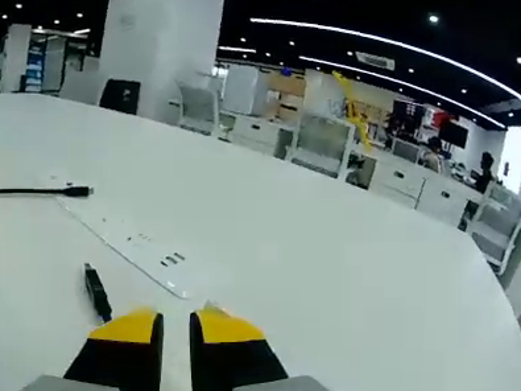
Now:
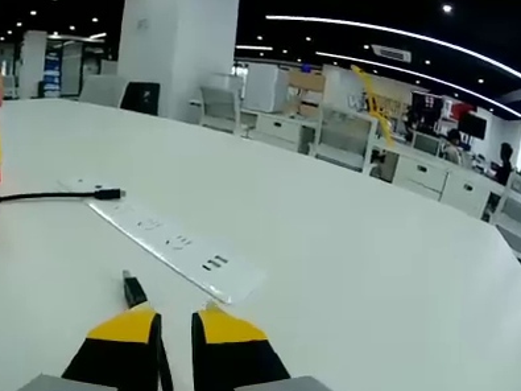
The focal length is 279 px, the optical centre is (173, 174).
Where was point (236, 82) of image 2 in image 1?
[216, 83]
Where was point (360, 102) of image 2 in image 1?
[341, 107]
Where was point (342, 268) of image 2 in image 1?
[300, 270]
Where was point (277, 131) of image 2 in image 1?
[255, 134]
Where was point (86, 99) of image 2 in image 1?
[65, 95]
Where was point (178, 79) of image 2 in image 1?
[159, 79]
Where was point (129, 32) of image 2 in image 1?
[113, 29]
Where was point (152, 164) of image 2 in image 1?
[123, 163]
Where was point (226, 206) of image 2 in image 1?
[191, 207]
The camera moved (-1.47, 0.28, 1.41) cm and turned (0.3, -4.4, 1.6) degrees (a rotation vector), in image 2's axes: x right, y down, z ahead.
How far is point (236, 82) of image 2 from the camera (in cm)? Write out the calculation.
Match in image 1: (216, 83)
Lens distortion: too large to triangulate
Estimated depth ≈ 236.0 cm
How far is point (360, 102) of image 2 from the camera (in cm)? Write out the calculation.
Match in image 1: (341, 107)
Lens distortion: too large to triangulate
Estimated depth ≈ 581.0 cm
